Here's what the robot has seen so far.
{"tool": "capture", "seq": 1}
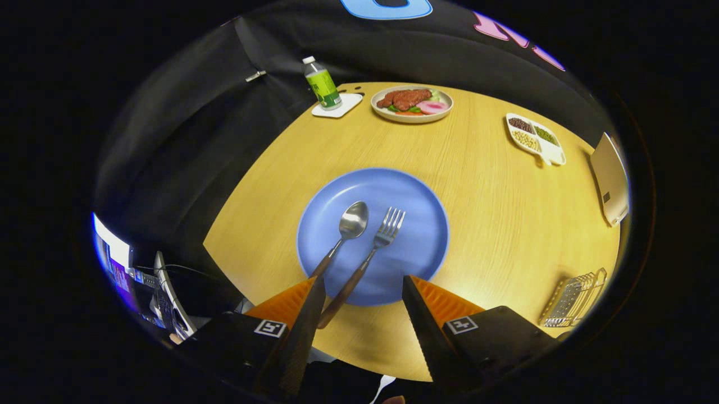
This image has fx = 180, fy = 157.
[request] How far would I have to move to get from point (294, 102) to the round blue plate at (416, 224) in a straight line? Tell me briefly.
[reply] Best guess: 37.4 inches.
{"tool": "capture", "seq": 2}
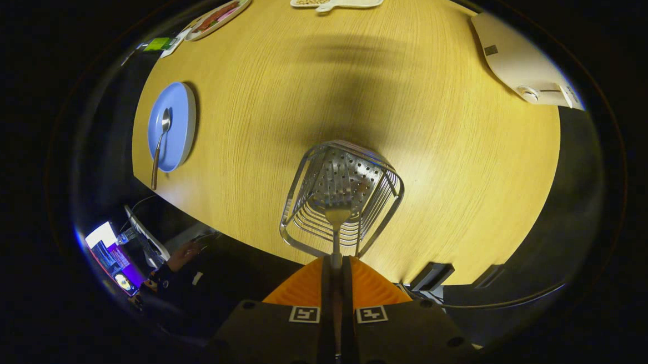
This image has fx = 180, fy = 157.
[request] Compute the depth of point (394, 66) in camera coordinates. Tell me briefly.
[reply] Around 6.4 inches.
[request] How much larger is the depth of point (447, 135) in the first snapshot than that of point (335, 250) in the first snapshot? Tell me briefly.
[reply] Roughly 3.3 inches.
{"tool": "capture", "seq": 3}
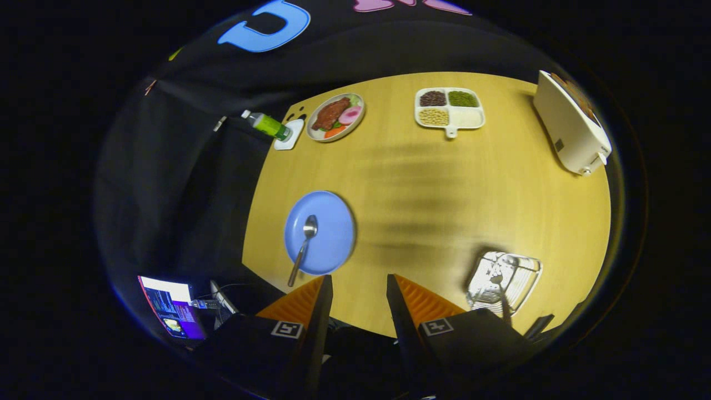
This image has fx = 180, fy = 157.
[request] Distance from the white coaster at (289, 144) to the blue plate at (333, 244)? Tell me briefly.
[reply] Around 17.1 inches.
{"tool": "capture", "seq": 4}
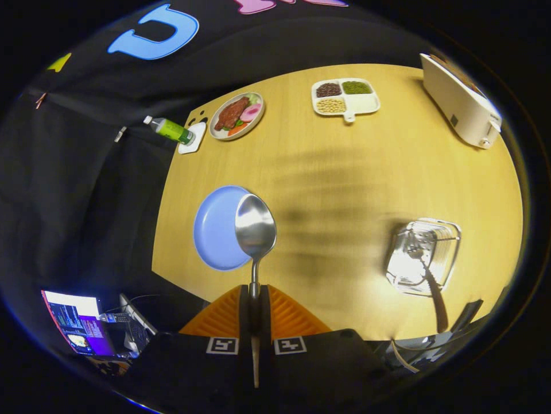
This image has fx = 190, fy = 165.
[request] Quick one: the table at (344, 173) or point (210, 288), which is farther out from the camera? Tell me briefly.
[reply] Probably point (210, 288).
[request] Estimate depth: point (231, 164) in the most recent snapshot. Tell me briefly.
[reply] 19.0 inches or so.
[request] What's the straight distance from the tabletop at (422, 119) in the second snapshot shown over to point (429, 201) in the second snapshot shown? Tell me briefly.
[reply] The distance is about 4.6 inches.
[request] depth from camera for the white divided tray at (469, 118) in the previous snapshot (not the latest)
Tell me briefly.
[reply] I'd estimate 11.4 inches.
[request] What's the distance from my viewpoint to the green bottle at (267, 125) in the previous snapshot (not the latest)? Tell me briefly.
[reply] Somewhere near 19.5 inches.
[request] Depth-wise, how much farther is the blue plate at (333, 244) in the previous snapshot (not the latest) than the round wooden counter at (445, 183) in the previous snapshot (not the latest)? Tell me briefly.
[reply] Estimated 3.0 inches.
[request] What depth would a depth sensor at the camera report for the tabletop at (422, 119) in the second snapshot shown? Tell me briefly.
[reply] Roughly 6.9 inches.
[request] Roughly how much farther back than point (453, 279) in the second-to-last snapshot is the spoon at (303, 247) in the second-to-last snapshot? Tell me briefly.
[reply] 5.7 inches behind.
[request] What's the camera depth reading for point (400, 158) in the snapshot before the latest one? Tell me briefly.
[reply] Close to 14.4 inches.
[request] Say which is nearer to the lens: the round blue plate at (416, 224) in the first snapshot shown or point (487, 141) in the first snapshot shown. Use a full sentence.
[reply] That's the round blue plate at (416, 224) in the first snapshot shown.
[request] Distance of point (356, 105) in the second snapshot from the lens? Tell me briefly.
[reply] 7.6 inches from the camera.
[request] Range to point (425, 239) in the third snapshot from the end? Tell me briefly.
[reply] Looks like 8.6 inches.
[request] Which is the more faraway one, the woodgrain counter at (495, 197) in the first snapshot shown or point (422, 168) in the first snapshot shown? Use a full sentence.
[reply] The farther one is point (422, 168) in the first snapshot shown.
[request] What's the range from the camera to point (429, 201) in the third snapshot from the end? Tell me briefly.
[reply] Somewhere near 7.9 inches.
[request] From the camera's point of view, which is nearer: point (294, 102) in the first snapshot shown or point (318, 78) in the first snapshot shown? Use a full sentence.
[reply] The closer one is point (318, 78) in the first snapshot shown.
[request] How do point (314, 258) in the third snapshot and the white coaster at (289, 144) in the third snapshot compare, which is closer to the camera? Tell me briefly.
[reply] The closer one is point (314, 258) in the third snapshot.
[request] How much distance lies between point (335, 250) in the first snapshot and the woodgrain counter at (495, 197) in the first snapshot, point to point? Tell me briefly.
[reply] It's about 10.1 inches.
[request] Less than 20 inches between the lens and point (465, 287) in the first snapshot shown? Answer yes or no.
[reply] yes
